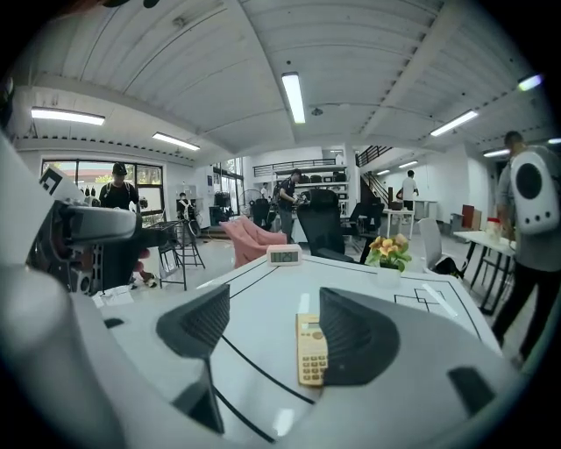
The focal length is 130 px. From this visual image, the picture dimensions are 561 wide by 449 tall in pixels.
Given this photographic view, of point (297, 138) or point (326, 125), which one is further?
point (297, 138)

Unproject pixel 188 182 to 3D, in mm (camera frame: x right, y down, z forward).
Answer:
(-2935, -1463, 4027)

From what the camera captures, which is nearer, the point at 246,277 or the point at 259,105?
the point at 246,277

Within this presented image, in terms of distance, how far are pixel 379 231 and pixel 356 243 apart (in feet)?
3.08

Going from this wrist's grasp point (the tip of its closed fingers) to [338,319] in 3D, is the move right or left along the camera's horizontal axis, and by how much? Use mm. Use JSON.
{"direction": "right", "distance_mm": 45}

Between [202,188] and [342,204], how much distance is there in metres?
4.70

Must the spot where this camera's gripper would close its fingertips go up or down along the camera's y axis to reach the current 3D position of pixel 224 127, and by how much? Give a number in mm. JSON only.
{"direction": "up", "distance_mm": 2256}

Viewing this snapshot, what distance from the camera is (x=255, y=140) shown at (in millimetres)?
3347

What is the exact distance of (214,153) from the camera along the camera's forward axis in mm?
3780

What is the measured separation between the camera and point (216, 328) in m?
0.07

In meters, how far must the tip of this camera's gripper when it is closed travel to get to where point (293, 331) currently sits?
0.21

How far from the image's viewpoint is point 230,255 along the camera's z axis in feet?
9.29

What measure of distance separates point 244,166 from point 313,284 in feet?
16.70

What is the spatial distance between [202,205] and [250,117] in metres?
3.40

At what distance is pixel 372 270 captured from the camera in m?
0.40

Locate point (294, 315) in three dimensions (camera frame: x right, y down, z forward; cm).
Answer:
(5.0, 21.0, 27.2)

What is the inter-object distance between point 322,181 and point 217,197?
11.802 ft

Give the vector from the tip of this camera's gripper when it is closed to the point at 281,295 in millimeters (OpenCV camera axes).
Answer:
(30, 145, 242)

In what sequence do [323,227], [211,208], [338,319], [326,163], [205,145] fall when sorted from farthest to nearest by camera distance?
[211,208] > [326,163] > [205,145] > [323,227] > [338,319]

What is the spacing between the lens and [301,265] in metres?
0.51

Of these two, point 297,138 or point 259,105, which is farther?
point 297,138

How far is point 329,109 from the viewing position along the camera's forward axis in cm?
205.7

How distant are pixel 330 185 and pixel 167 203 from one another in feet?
15.66

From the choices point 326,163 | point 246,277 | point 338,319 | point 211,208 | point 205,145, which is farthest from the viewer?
point 211,208

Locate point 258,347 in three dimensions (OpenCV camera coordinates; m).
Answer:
(-0.029, 0.230, 0.195)

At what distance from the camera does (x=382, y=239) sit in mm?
326

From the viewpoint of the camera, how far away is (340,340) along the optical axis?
59mm
